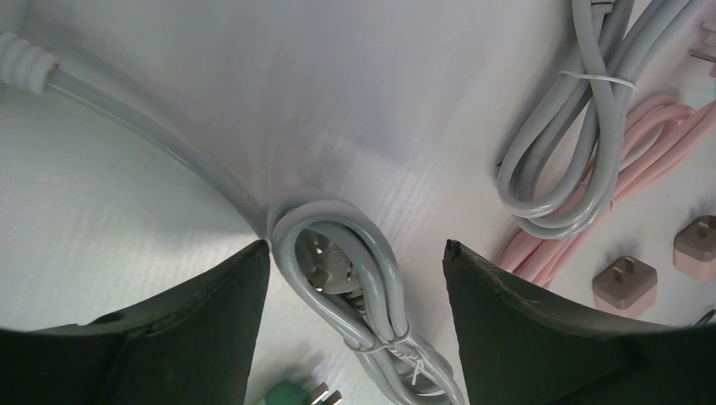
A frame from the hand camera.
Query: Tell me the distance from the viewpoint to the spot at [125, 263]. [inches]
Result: Estimated at 5.5 in.
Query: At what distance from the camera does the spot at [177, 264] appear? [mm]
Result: It's roughly 148 mm from the lens.
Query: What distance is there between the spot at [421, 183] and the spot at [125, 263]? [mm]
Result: That's roughly 134 mm.
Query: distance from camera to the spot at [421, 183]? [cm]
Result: Depth: 18.3 cm.
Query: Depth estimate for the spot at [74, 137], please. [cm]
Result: Roughly 11.7 cm from the viewpoint.
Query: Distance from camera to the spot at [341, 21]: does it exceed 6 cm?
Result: yes
